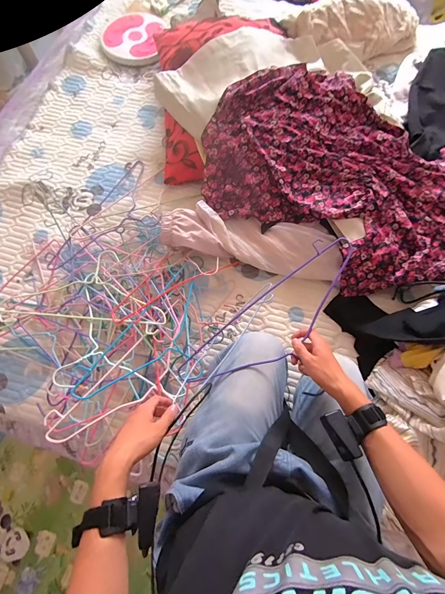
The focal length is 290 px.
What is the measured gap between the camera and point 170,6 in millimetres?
1158

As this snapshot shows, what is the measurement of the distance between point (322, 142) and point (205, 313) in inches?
22.46

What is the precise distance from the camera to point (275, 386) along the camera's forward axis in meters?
0.58

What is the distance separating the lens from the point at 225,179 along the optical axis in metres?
0.80

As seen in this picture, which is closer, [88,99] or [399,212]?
[399,212]

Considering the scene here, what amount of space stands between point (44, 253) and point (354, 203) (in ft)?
2.74

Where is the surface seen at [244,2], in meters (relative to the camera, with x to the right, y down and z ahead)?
(0.089, -1.181, 1.153)

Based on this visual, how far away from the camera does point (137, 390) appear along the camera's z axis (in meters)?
0.65

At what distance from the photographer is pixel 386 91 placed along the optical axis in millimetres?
1007

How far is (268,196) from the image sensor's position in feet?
2.54

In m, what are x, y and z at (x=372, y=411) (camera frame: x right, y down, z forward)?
(0.234, 0.180, 0.449)

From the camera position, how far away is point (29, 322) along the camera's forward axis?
0.72m

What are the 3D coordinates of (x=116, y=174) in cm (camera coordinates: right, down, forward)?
(-33.2, -38.1, 89.5)

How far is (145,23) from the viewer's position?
1110 millimetres

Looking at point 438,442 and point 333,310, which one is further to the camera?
point 333,310

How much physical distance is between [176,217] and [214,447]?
21.19 inches

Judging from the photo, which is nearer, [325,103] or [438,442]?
[438,442]

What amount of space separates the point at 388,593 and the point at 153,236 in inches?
31.21

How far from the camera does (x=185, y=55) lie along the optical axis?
894 mm

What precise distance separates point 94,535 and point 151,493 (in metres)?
0.08

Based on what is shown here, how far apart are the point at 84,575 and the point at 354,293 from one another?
0.71 m

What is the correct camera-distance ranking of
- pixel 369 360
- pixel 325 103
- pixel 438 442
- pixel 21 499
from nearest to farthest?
pixel 438 442 < pixel 369 360 < pixel 325 103 < pixel 21 499

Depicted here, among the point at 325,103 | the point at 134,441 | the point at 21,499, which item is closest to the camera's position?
the point at 134,441
